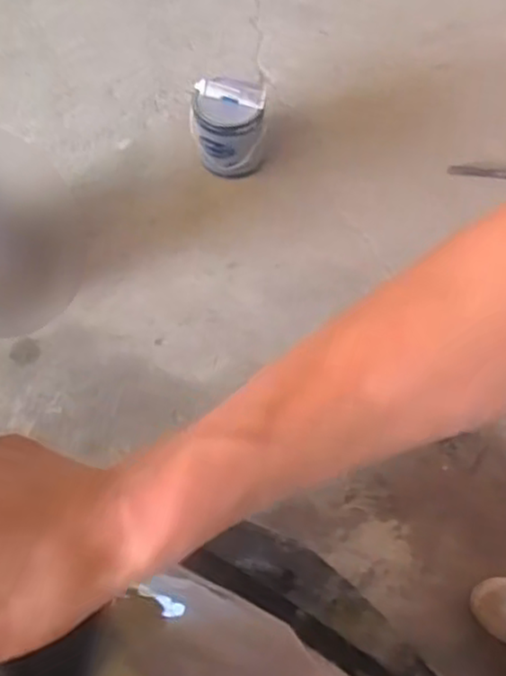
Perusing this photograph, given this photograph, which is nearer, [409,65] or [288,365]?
[288,365]

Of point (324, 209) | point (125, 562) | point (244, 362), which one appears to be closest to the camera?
point (125, 562)

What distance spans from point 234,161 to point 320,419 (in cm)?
147.1

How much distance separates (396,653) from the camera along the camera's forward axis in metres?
0.69

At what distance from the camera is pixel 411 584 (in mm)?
1270

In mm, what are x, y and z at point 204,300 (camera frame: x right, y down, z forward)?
(-105, -83, 1627)

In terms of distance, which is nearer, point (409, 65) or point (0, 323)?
point (0, 323)

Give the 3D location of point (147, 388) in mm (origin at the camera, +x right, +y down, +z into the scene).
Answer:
(-220, 111, 1531)

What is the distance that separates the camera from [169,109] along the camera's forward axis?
6.062 feet

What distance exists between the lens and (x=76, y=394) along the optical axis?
5.154 ft

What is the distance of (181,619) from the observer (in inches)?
13.79

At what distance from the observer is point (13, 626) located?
0.28 metres

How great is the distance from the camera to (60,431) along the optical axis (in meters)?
1.51

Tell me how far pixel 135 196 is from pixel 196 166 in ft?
0.56

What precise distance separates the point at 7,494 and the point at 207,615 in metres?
0.13

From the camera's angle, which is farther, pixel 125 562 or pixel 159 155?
pixel 159 155

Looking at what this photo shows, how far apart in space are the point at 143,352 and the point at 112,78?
0.81m

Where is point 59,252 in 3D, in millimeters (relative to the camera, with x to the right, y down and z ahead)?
(-413, -182, 1594)

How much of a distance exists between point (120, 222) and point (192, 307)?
25.2cm

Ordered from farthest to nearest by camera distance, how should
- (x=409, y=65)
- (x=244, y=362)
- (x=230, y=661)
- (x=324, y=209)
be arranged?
1. (x=409, y=65)
2. (x=324, y=209)
3. (x=244, y=362)
4. (x=230, y=661)

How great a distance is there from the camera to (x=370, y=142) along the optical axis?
181.9cm

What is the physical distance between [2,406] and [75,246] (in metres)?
0.38

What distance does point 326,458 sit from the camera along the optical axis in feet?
0.98
